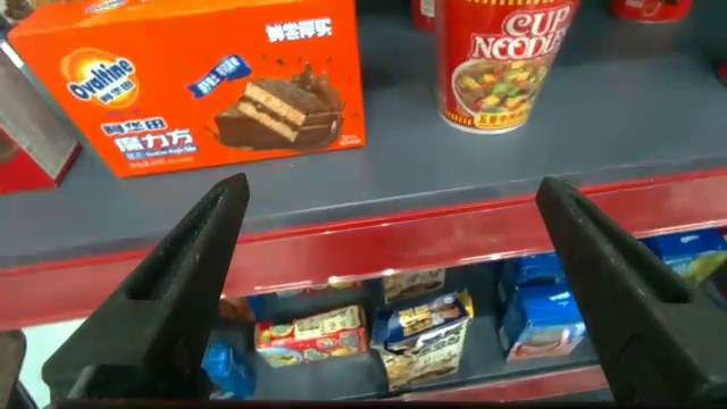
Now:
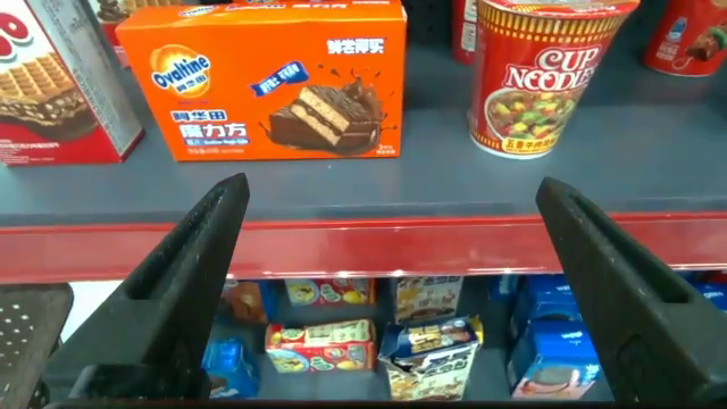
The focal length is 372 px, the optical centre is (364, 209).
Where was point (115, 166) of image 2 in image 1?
[49, 192]
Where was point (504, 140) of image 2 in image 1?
[476, 116]
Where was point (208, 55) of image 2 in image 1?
[129, 56]
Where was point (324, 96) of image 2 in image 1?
[273, 89]
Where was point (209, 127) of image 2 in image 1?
[149, 138]
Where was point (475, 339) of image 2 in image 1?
[465, 314]
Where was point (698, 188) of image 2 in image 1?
[680, 147]
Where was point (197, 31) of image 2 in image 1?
[110, 29]
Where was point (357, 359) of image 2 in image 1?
[350, 345]
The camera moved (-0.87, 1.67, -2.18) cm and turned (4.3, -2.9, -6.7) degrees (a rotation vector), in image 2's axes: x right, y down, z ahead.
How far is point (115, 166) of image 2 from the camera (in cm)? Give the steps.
Same point in image 1: (49, 192)
Lens distortion: small
With the camera's turn undone = (49, 192) rotated by (-4.3, 2.9, 6.7) degrees = (83, 186)
Disparity in x = 83 − 115 = -32 px
Pixels from centre = 83 − 364 = -281 px
Depth = (focal length × move right − pixels from centre × move ahead) ÷ disparity = (372 × (-0.87) − (-281) × (-2.18)) ÷ (-32) = (-323.64 − 612.58) ÷ (-32) = -936.22 ÷ (-32) = 29.3 cm
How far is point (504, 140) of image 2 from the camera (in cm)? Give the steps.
Same point in image 1: (476, 116)
Lens distortion: small
With the camera's turn undone = (476, 116) rotated by (-4.3, 2.9, 6.7) degrees = (504, 159)
Disparity in y = 159 − 140 = 19 px
Pixels from centre = 159 − 209 = -50 px
Depth = (focal length × move down − pixels from centre × move ahead) ÷ disparity = (372 × 1.67 − (-50) × (-2.18)) ÷ 19 = (621.24 − 109) ÷ 19 = 512.24 ÷ 19 = 27.0 cm
